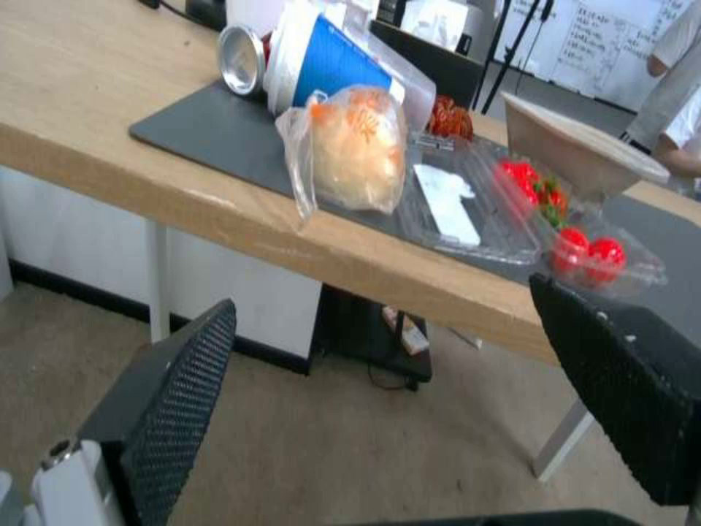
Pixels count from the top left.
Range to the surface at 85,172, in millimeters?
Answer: around 201 mm
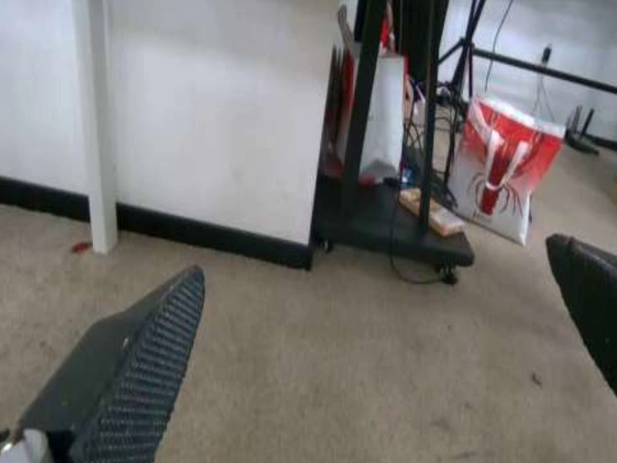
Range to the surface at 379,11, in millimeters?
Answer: around 876 mm
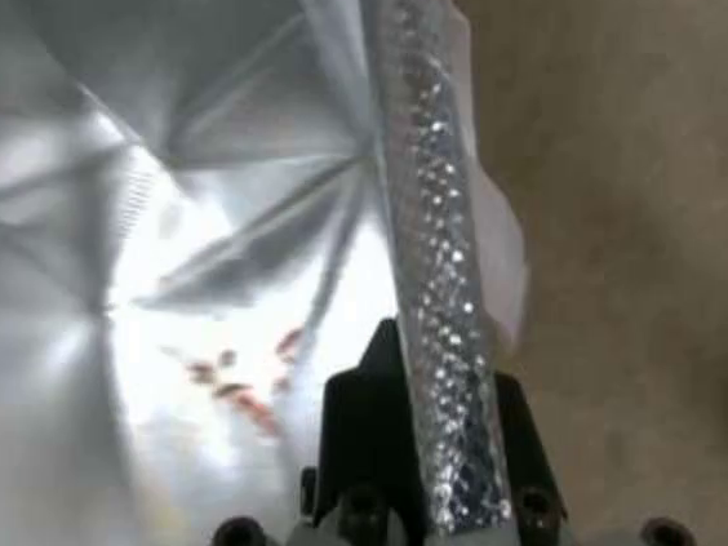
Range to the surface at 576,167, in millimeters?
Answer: around 405 mm
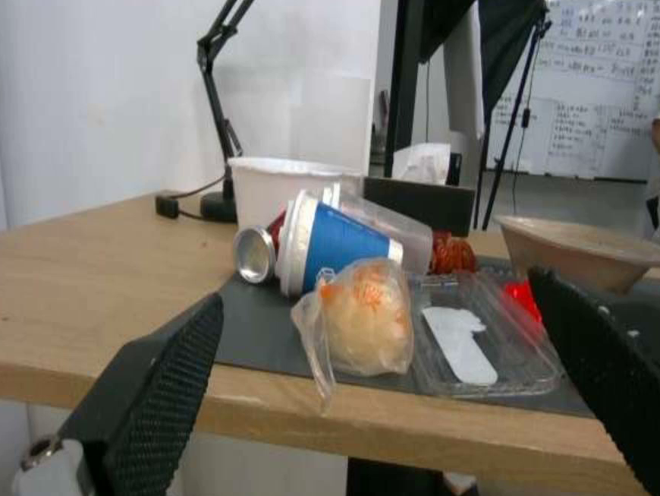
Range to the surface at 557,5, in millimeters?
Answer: around 2284 mm
